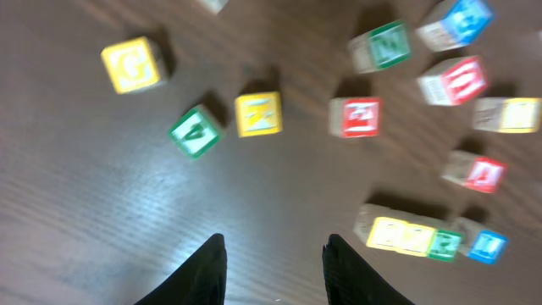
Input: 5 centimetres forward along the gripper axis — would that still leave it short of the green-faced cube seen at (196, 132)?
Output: yes
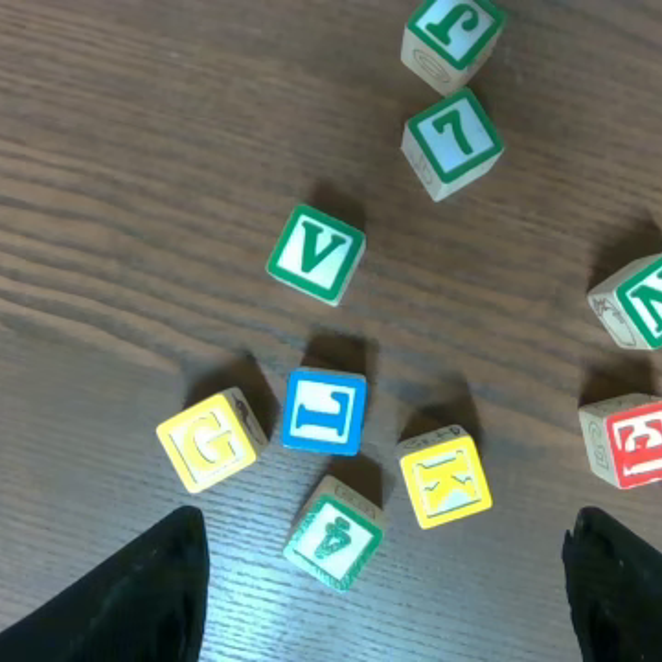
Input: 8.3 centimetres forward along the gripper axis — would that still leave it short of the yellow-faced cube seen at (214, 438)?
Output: yes
